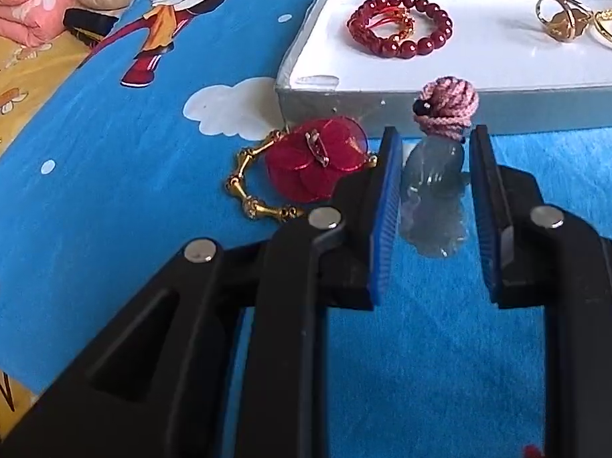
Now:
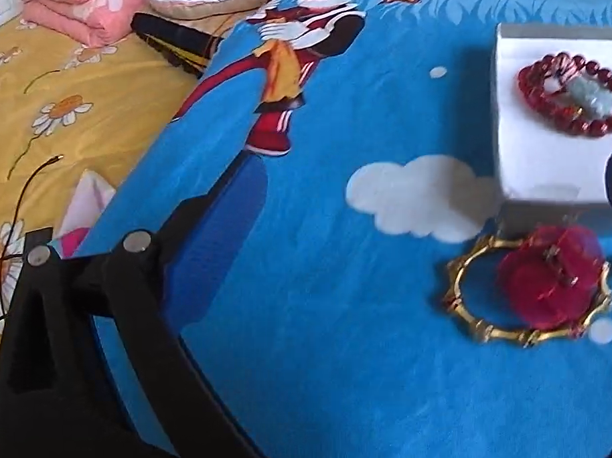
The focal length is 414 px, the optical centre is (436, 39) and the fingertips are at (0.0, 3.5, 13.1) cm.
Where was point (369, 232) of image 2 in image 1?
[192, 134]
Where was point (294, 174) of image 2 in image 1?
[151, 96]
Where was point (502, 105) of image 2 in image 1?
[326, 36]
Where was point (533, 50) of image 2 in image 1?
out of view
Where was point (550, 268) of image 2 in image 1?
[310, 151]
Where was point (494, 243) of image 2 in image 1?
[279, 137]
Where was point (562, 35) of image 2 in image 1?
out of view
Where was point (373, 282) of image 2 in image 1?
[183, 170]
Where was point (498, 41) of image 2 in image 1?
out of view
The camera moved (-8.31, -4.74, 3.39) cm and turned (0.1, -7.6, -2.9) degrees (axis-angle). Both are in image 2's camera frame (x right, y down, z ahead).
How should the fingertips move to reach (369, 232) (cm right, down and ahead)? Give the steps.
Same point in image 1: (192, 134)
Lens distortion: large, but it has little effect on this depth
Corrected for the turn = (192, 134) rotated by (-0.1, 7.6, 2.9) degrees = (257, 118)
Shift in y = 118 - 232 = -114 px
Pixels from centre = 118 - 39 = 79 px
Depth = (focal length * move down - pixels from centre * move ahead) / shift = (414 * (-4.74) - 79 * 3.39) / (-114) = (-1962.36 - 267.81) / (-114) = -2230.17 / (-114) = 19.6 cm
Right of the camera ~ -3.5 cm
Down from the camera ~ 10.0 cm
From the fingertips = (right, down, depth) - fingertips = (-3.5, 10.0, 19.6) - (0.0, 3.5, 13.1) = (-3.5, 6.5, 6.5) cm
Would closing now pinch that exact spot? no
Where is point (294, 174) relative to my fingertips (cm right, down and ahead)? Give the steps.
Same point in image 1: (151, 96)
Lens distortion: large, but it has little effect on this depth
Corrected for the turn = (151, 96) rotated by (-0.1, 7.6, 2.9) degrees = (223, 80)
Shift in y = 80 - 174 = -94 px
Pixels from centre = 80 - 39 = 41 px
Depth = (focal length * move down - pixels from centre * move ahead) / shift = (414 * (-4.74) - 41 * 3.39) / (-94) = (-1962.36 - 138.99) / (-94) = -2101.35 / (-94) = 22.4 cm
Right of the camera ~ -8.3 cm
Down from the camera ~ 7.9 cm
From the fingertips = (right, down, depth) - fingertips = (-8.3, 7.9, 22.4) - (0.0, 3.5, 13.1) = (-8.3, 4.4, 9.3) cm
Would closing now pinch that exact spot? no
